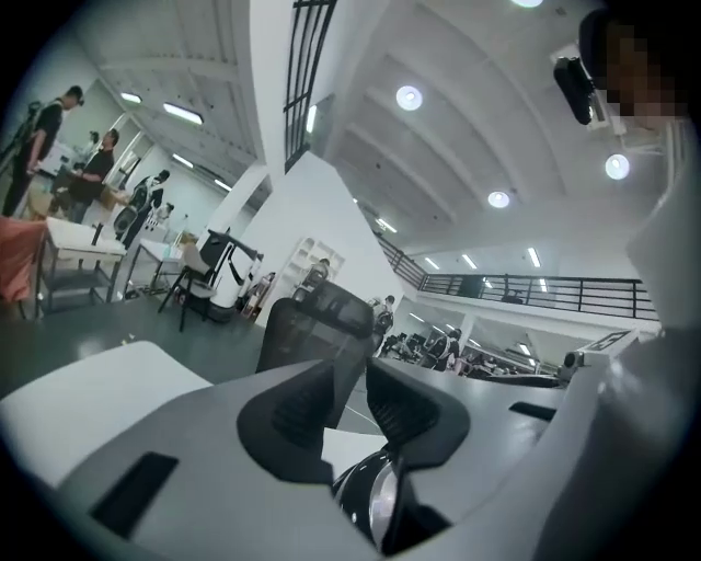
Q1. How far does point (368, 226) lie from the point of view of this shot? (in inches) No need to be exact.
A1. Around 155 inches.

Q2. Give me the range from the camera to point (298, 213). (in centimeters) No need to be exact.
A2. Around 340 centimeters.

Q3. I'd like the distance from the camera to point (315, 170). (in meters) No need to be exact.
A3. Around 3.55 meters.

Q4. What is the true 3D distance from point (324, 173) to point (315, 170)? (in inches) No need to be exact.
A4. Around 9 inches.

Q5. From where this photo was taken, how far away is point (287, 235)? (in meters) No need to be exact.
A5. Around 3.32 meters.

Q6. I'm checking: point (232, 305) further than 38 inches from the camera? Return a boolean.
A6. True

